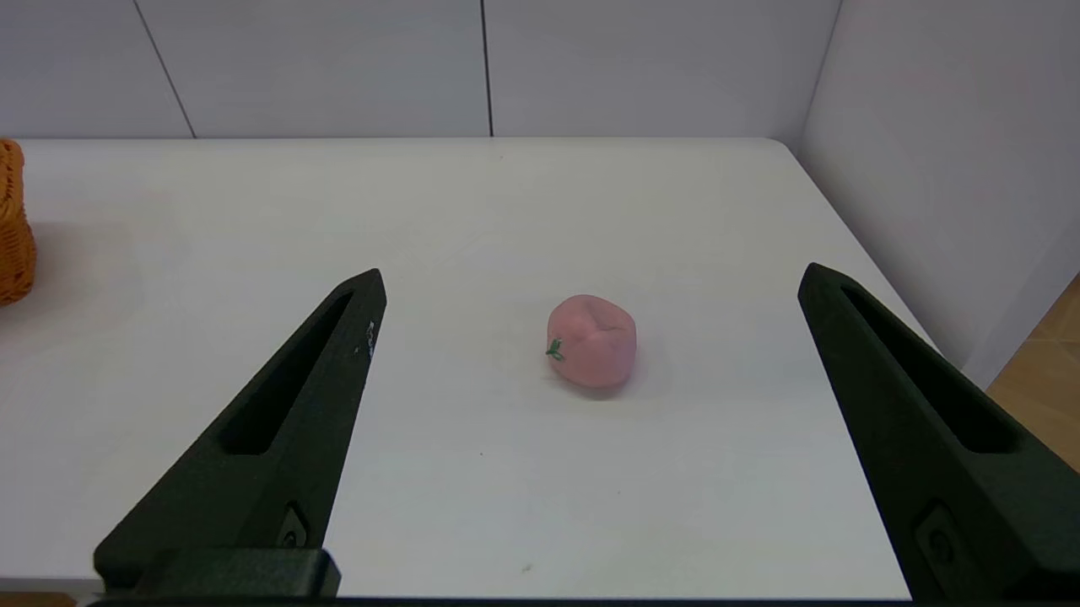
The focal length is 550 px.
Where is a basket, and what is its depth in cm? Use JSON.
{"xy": [13, 222], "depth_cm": 40.0}
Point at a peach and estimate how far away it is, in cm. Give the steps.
Pixel: (591, 341)
Edge pixels: (547, 333), (636, 352)
Apparent size = √((636 - 547)² + (352 - 333)²) = 91 px
True size ≈ 5.3 cm
Distance from the camera = focal length × true size / apparent size = 550 × 5.3 / 91 = 32.0 cm
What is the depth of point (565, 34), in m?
0.59
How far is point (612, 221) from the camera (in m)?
0.50
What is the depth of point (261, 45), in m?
0.61
